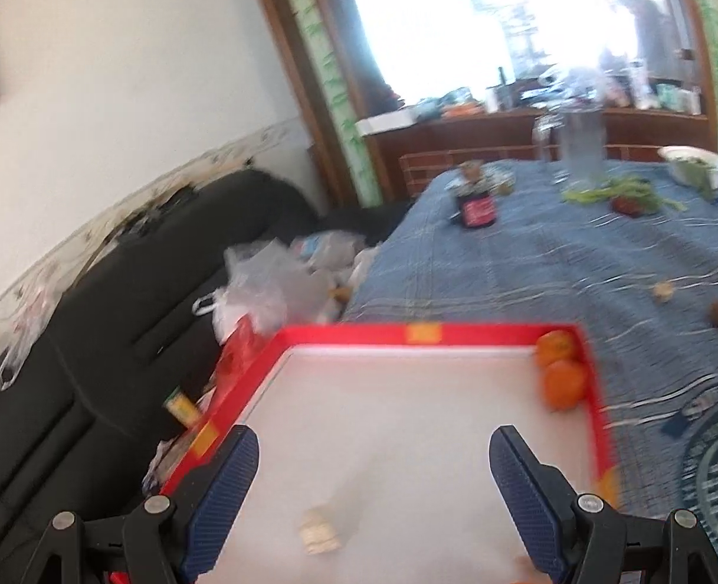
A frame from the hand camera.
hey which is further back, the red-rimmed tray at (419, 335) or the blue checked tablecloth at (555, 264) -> the blue checked tablecloth
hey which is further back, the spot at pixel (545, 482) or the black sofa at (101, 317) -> the black sofa at (101, 317)
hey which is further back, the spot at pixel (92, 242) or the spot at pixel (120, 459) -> the spot at pixel (92, 242)
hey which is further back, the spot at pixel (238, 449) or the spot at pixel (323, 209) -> the spot at pixel (323, 209)
